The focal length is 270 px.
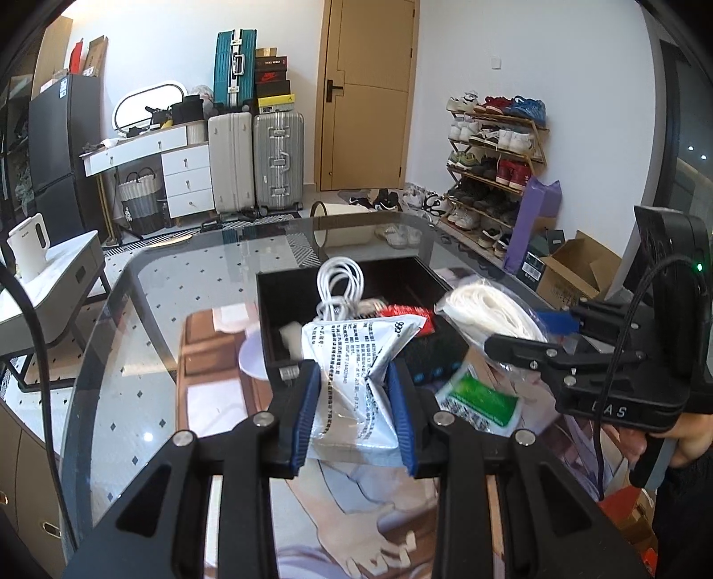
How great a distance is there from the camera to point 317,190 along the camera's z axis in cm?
237.6

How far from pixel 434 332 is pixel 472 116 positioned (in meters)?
1.798

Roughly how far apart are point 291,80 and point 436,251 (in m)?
2.146

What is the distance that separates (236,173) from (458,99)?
1564 mm

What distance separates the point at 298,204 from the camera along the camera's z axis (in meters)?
1.896

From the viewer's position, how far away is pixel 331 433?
0.366ft

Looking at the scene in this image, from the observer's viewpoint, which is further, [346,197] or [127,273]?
[346,197]

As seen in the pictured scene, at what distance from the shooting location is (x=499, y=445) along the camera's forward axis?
66 mm

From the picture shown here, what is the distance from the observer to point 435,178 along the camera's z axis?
86.58 inches

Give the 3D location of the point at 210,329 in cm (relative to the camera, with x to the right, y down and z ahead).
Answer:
(-16.8, 3.9, 28.3)

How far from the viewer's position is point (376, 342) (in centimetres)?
12.7

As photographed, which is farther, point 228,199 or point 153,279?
point 228,199

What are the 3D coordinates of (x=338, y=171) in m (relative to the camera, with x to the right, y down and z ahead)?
(-0.158, -1.148, 2.340)

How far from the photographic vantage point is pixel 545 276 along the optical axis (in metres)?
1.143

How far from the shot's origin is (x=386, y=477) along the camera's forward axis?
171mm

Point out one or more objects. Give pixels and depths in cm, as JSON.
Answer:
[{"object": "white printed packet", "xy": [356, 378], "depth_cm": 12.0}, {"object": "shoe rack", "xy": [494, 147], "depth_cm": 126.3}, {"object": "black box", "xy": [285, 307], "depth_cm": 27.5}]

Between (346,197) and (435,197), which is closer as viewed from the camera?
(435,197)

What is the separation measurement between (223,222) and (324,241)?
152.4 centimetres
